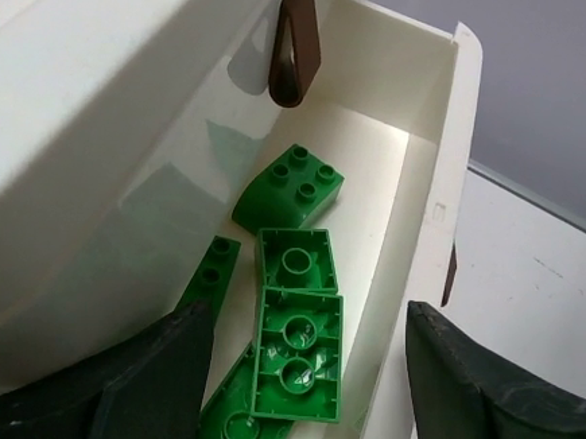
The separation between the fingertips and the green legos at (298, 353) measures 2 inches.
